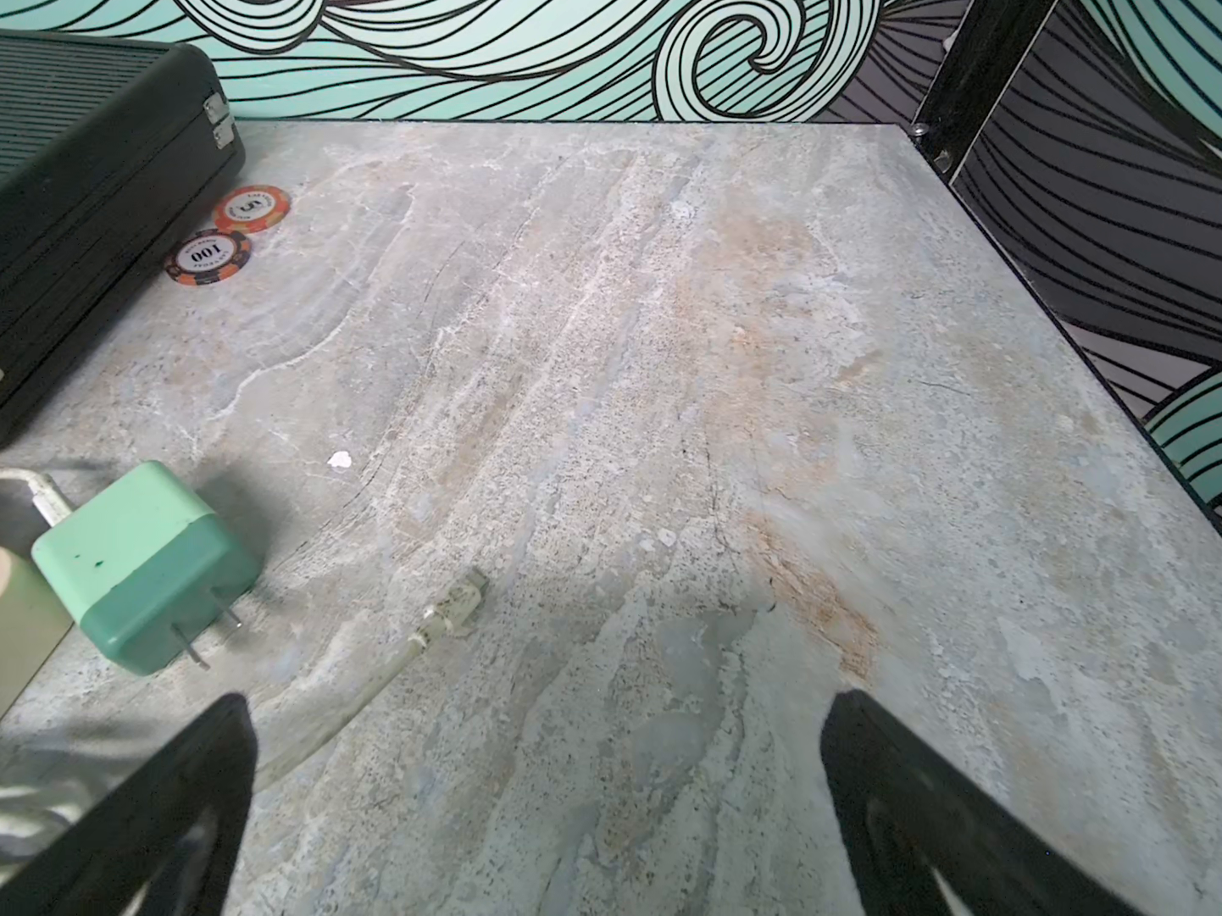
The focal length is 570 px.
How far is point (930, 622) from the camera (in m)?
0.19
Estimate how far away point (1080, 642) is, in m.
0.19
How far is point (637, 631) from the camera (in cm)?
18.5
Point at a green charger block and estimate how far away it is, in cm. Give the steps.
Location: (143, 564)
Edge pixels: (85, 503), (201, 630)
Size in pixels = √((201 − 85)² + (630 − 503)²) = 172 px
Actual size ≈ 5.2 cm
Distance from the camera = focal length × actual size ÷ size in pixels = 570 × 5.2 ÷ 172 = 17.2 cm
